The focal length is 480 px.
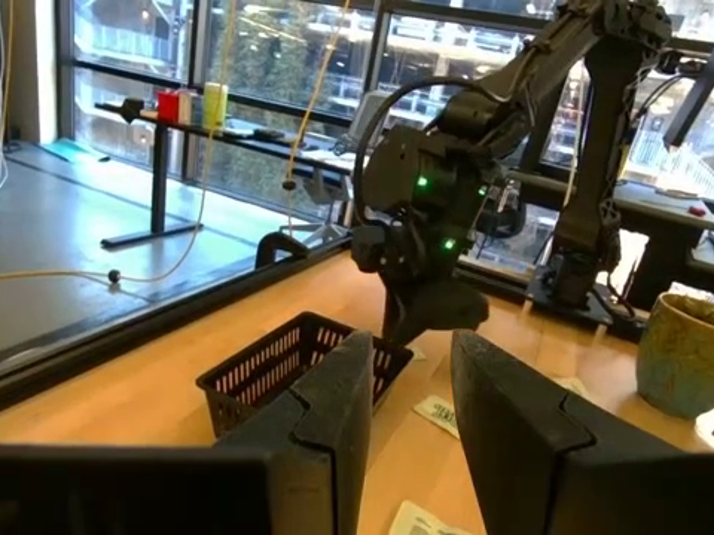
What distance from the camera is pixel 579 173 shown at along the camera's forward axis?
0.648 metres

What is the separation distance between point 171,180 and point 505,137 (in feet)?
13.089

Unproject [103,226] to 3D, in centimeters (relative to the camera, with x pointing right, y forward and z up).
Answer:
(-160.0, 303.0, 25.8)

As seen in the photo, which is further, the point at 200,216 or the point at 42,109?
the point at 42,109

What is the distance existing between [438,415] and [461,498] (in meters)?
0.096

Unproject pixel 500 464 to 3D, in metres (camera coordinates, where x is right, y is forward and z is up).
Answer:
(0.024, 0.079, -0.033)

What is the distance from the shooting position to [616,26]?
510mm

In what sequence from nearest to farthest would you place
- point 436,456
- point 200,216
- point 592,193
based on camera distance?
point 436,456 → point 592,193 → point 200,216

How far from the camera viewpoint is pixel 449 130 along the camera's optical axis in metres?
0.450

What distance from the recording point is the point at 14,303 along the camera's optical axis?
2065mm

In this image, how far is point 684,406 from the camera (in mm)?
496

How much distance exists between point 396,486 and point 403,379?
0.472 feet

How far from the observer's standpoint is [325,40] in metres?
3.383

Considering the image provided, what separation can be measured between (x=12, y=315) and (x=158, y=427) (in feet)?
6.804

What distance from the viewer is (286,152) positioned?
7.334 ft

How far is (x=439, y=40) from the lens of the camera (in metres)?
3.231

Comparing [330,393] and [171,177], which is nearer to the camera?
[330,393]

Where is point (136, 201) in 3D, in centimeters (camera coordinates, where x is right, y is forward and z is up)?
(-163.7, 356.4, 49.0)

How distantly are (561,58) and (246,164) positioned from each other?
3.460 metres

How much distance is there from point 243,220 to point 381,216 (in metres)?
3.293

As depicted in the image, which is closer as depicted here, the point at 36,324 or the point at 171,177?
the point at 36,324

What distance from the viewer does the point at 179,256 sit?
9.299ft

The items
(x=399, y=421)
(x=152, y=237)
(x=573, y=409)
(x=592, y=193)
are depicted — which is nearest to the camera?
(x=573, y=409)
